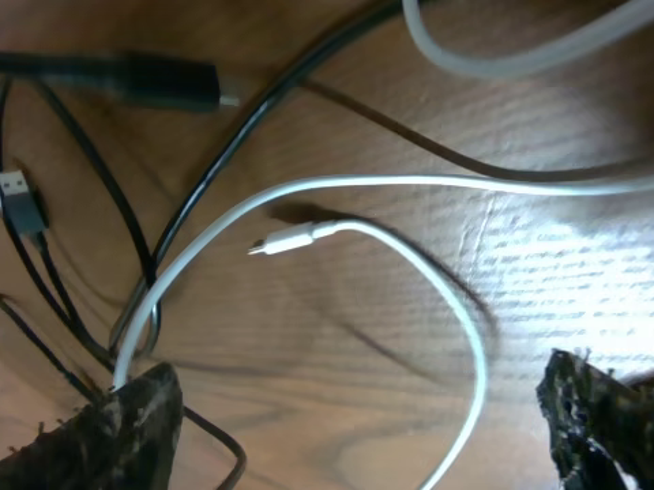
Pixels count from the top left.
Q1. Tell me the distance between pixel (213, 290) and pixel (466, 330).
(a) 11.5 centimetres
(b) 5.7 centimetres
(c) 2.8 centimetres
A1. (a)

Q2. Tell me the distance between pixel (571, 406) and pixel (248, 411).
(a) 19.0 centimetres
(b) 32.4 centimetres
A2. (a)

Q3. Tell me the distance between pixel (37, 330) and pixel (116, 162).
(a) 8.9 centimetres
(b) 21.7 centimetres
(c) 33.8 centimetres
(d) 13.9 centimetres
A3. (b)

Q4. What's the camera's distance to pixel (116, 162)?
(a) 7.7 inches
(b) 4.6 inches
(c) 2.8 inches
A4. (a)

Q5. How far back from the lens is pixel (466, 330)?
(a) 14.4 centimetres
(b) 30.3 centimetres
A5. (a)

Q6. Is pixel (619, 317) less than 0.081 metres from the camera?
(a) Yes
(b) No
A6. (b)

